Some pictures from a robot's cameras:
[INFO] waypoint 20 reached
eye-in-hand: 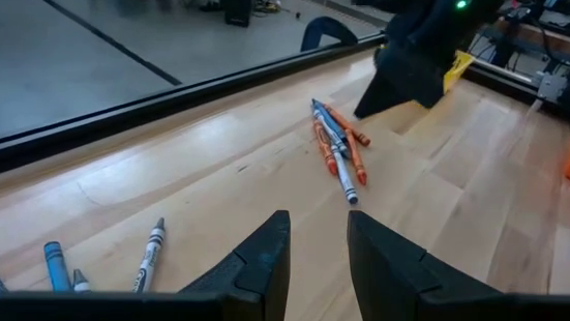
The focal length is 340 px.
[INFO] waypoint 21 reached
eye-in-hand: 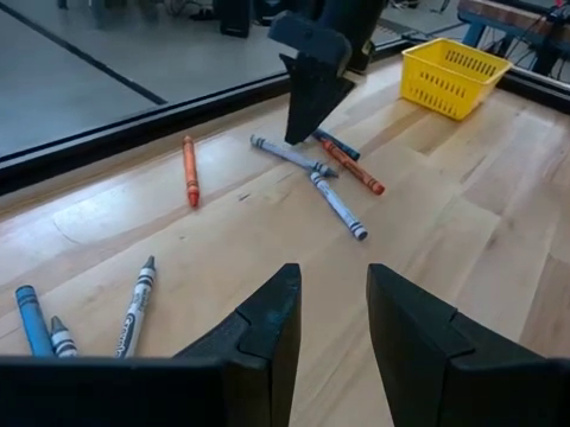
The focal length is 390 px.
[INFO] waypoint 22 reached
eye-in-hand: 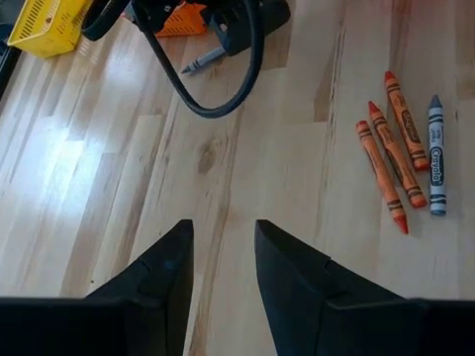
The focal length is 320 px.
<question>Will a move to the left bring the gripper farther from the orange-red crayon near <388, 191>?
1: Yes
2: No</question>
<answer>1</answer>
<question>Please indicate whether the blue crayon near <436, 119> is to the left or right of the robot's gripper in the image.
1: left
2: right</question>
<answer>2</answer>
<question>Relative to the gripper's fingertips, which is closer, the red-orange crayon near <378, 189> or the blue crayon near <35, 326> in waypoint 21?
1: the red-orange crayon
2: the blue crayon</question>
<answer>2</answer>
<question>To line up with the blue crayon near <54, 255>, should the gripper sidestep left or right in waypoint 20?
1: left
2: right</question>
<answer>1</answer>
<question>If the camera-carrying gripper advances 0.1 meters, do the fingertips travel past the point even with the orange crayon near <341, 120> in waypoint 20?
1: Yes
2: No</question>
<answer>2</answer>
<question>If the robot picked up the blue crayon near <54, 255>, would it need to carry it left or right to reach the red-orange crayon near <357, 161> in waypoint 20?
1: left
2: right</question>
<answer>2</answer>
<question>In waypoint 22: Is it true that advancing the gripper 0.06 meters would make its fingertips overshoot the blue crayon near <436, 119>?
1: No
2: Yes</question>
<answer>1</answer>
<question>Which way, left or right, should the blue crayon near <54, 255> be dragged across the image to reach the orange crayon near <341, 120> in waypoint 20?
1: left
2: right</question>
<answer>2</answer>
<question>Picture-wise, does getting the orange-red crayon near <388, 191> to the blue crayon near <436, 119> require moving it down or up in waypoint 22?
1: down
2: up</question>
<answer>2</answer>
